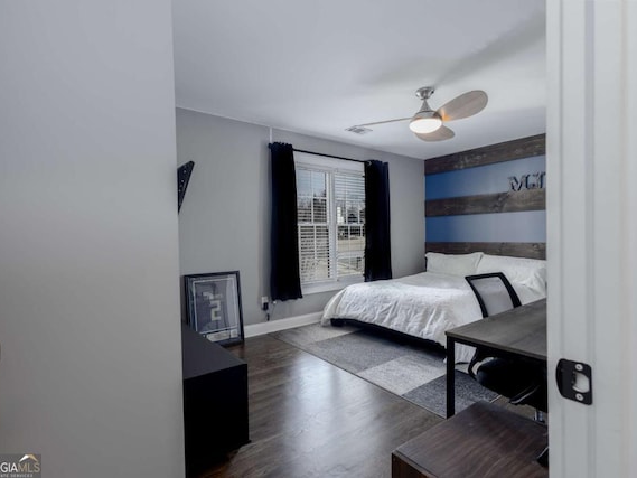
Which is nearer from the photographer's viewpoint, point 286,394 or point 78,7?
point 78,7

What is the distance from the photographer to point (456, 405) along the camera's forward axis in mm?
2223

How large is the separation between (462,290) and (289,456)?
2.42 meters

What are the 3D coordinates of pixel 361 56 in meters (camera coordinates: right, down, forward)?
(0.31, -1.33, 2.36)

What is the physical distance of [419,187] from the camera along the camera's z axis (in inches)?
217

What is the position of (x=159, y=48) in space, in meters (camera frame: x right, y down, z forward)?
(-0.55, -0.67, 1.16)

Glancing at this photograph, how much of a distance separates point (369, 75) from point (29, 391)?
274cm

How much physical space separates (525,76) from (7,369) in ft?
11.5

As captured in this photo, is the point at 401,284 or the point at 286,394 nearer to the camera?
the point at 286,394

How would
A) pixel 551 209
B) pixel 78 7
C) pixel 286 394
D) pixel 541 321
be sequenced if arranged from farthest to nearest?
pixel 286 394 → pixel 541 321 → pixel 78 7 → pixel 551 209

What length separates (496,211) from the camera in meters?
4.62

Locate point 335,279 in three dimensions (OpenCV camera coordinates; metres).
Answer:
(0.24, 0.57, 4.58)

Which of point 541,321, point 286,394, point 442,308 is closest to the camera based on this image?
point 541,321

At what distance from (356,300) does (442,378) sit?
1.40 metres

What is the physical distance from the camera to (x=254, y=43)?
219 centimetres

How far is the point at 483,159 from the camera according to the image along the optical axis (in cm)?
474

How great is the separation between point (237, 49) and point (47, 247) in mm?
1886

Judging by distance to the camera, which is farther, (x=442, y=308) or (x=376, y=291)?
(x=376, y=291)

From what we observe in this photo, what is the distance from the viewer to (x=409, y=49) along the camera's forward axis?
2.28 meters

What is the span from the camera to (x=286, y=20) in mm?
1975

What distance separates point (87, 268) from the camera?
102 centimetres

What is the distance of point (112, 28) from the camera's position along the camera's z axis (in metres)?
1.06

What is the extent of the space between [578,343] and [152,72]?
54.9 inches
